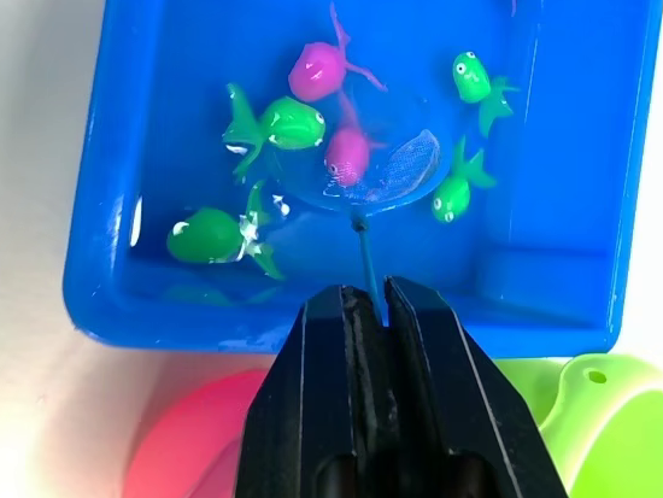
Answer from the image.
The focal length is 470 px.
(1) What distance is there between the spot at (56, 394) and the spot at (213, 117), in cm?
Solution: 11.0 cm
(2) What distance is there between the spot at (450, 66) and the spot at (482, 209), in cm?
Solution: 7.0 cm
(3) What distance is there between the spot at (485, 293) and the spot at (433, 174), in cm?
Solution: 6.6 cm
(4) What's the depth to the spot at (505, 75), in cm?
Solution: 23.5 cm
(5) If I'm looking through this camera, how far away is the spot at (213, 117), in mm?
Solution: 167 mm
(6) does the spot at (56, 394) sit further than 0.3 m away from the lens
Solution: No
